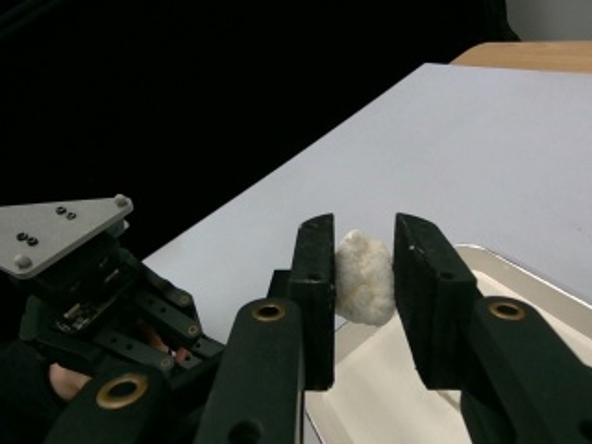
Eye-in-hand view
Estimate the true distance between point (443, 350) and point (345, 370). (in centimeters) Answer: 19.7
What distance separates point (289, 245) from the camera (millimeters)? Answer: 405
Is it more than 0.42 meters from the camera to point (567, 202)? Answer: No
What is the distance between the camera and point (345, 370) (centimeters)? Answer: 25.7
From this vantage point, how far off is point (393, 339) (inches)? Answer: 10.1
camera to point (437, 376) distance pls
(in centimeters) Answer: 7.6
